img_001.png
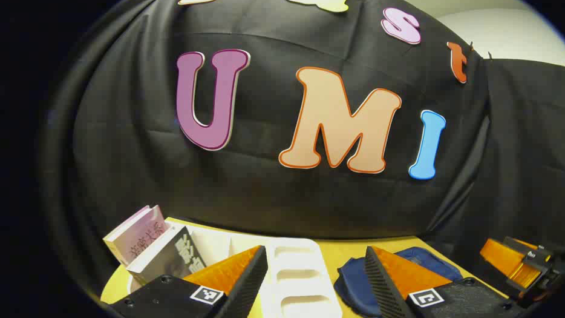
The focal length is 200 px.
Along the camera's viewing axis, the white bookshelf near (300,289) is 10 inches out.
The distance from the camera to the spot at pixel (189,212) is 25 inches.
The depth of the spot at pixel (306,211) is 24 inches.
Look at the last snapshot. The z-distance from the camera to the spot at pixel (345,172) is 21 inches.
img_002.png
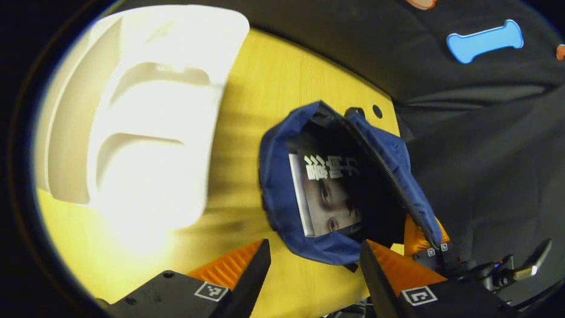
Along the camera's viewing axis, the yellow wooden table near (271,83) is 15 inches out.
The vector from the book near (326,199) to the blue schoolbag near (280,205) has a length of 3 inches.
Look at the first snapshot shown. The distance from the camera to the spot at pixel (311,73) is 18 inches.
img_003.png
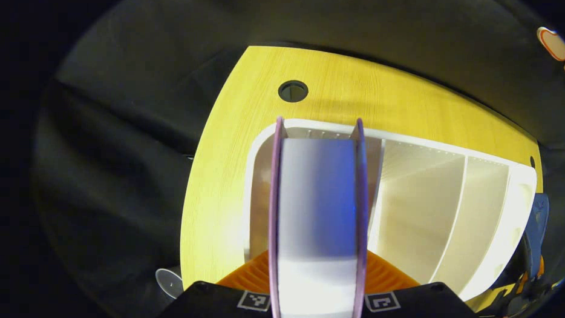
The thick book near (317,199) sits 3 inches from the camera.
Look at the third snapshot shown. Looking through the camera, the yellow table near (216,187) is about 13 inches away.
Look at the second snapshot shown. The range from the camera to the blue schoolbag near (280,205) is 12 inches.
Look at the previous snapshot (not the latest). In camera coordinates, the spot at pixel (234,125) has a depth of 13 inches.
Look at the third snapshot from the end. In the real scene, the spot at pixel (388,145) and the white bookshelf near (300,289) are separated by 20 inches, point to point.
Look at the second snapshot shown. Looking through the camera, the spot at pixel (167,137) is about 5 inches away.
